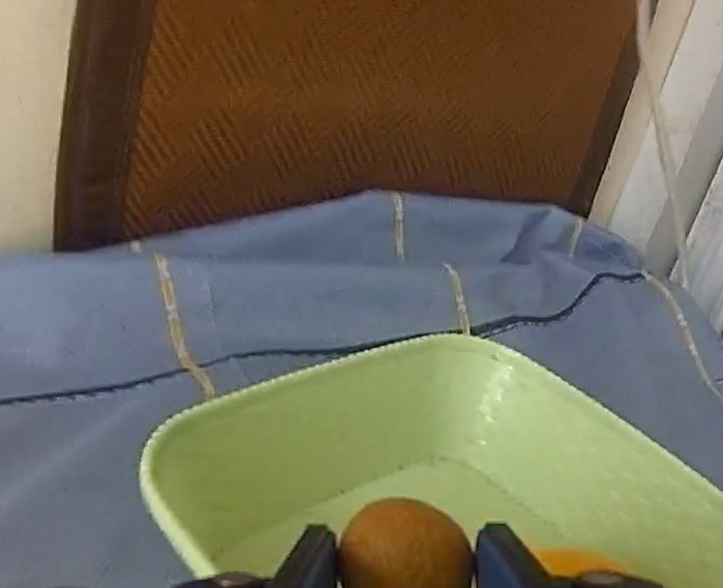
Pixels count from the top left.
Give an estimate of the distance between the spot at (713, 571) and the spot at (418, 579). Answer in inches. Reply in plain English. Just about 6.2 inches.
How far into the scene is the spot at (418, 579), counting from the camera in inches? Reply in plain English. Depth: 5.2 inches.
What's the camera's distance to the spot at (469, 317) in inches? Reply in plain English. Looks like 16.7 inches.
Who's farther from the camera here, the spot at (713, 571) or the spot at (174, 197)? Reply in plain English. The spot at (174, 197) lies farther out.
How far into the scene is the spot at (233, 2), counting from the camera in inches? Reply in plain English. Roughly 13.8 inches.
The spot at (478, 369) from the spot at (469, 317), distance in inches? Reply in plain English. Estimated: 4.4 inches.
